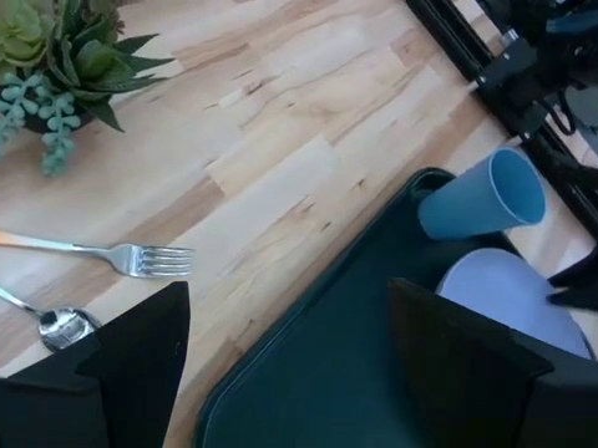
**Question:** Would nudging the spoon at x=67, y=324 a little to the right in the camera's view make the gap between the spoon at x=67, y=324 and the gripper smaller or larger?
**Answer:** smaller

**Question:** If I flick the spoon at x=67, y=324 sideways toward whichever left-or-right border of the image is farthest, does it go left or right?
**Answer:** right

**Question:** To drag the fork at x=142, y=261 toward the middle of the image, which side of it do you hold, left or right?
**Answer:** right

**Question:** After a left-right mirror of this image, would the fork at x=142, y=261 sit in the right or left half?
**Answer:** right

